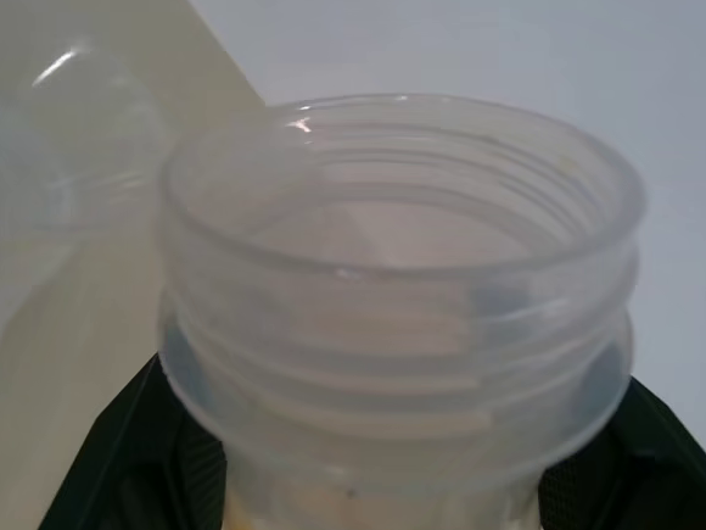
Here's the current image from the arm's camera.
Prompt: Work out how far the spot at pixel <549, 498> is from the spot at pixel <702, 466>. Answer in inches.
Response: 0.8 inches

Prompt: distance the spot at pixel <104, 438> and the spot at pixel <143, 456>
Answer in inches.
Response: 0.2 inches

Prompt: Is the spot at pixel <534, 520> in excess of 1 inch from the lens?
A) Yes B) No
Response: A

Prompt: How far is the spot at pixel <104, 438> from me, looking through this camera?
A) 9.0 inches B) 2.4 inches C) 4.6 inches
Response: B

Prompt: Estimate depth: the spot at pixel <143, 456>.
A) 2.4 inches B) 3.4 inches
Response: A

